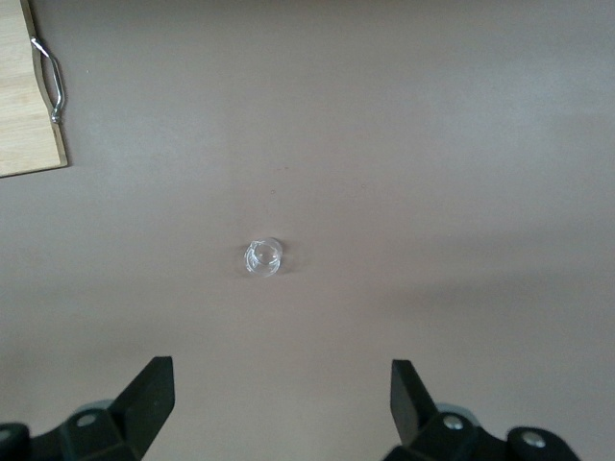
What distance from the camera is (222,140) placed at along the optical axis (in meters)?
0.536

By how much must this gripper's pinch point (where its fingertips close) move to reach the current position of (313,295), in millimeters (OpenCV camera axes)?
(17, 37, 404)

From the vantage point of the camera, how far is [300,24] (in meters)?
0.512

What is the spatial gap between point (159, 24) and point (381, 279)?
484mm

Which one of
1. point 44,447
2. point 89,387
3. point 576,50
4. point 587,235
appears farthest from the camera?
point 89,387

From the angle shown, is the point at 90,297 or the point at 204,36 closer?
the point at 204,36

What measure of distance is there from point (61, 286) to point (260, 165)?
36.4 centimetres

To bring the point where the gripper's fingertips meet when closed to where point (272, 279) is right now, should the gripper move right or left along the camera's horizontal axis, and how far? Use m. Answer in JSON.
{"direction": "left", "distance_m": 0.046}

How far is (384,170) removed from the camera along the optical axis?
1.768ft

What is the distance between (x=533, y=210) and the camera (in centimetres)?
54.4

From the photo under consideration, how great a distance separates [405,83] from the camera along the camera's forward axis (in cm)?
52.1

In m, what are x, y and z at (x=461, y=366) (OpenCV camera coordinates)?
(0.239, 0.211, 0.581)

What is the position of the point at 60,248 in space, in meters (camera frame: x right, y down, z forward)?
(-0.382, 0.025, 0.563)

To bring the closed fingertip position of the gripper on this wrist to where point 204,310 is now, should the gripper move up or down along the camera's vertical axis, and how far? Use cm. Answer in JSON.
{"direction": "down", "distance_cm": 6.2}

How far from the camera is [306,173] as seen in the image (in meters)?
0.541

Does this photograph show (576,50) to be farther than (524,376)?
No

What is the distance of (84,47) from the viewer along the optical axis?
52.0 cm

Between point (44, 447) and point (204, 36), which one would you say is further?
point (204, 36)

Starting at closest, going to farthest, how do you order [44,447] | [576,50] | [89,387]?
[44,447], [576,50], [89,387]

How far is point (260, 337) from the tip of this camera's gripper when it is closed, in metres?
0.434

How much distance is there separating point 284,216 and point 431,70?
0.961 ft

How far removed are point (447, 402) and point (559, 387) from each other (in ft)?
0.586

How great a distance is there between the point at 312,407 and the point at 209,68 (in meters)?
0.539

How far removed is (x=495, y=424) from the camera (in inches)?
23.41

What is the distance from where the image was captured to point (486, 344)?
576 millimetres

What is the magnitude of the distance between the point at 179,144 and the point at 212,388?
15.11 inches

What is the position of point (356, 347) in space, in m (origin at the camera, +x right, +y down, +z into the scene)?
(0.073, 0.180, 0.579)
